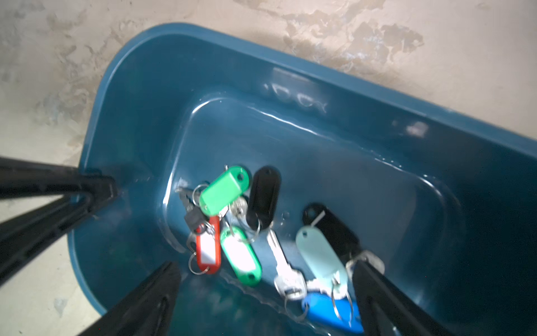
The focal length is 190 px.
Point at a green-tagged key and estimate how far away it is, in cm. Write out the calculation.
Pixel: (228, 187)
Opposite edges: (201, 210), (246, 171)
Size in pixels = sqrt((246 - 201)^2 + (210 - 171)^2) = 60 px
Physical size ≈ 5.2 cm
Depth = focal length * physical size / size in pixels = 190 * 5.2 / 60 = 16.5 cm
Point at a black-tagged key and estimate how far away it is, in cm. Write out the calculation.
Pixel: (267, 180)
Opposite edges: (250, 196), (277, 201)
Size in pixels = sqrt((277 - 250)^2 + (201 - 196)^2) = 27 px
Physical size ≈ 2.4 cm
Depth = focal length * physical size / size in pixels = 190 * 2.4 / 27 = 16.9 cm
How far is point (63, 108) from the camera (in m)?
0.235
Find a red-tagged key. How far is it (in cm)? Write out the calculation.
Pixel: (207, 244)
Opposite edges: (196, 244), (220, 244)
Size in pixels = 220 - 196 = 24 px
Physical size ≈ 2.2 cm
Depth = focal length * physical size / size in pixels = 190 * 2.2 / 24 = 17.4 cm
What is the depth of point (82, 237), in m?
0.125
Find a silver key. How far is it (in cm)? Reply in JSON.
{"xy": [289, 282], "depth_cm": 16.0}
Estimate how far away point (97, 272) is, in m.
0.127
